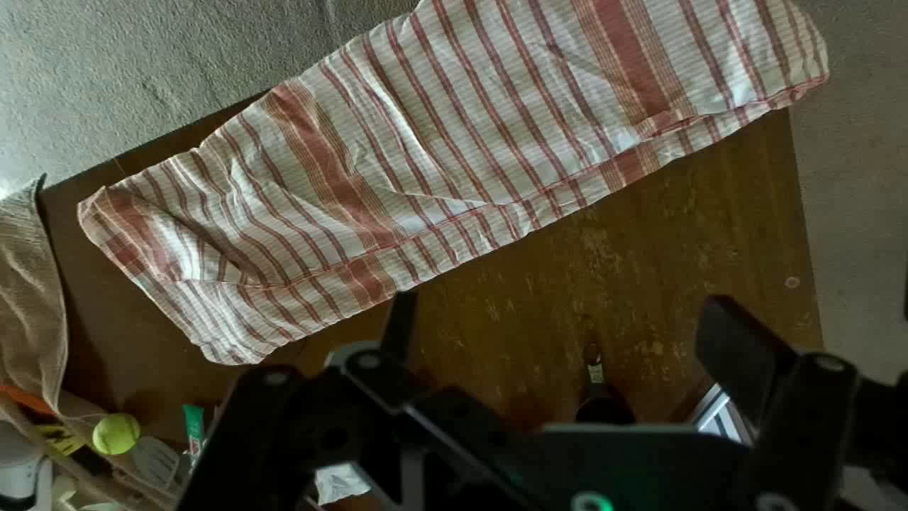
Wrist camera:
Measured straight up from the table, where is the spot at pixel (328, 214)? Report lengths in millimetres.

19 millimeters

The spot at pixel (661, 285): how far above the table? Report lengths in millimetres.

0 millimeters

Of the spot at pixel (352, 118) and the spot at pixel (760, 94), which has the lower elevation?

the spot at pixel (352, 118)

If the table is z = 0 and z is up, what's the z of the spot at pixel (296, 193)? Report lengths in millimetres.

17 millimeters

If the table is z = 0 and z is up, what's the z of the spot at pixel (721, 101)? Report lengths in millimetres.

19 millimeters

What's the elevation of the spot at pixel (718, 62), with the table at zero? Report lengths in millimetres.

18 millimeters

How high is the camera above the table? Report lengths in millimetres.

580 millimeters

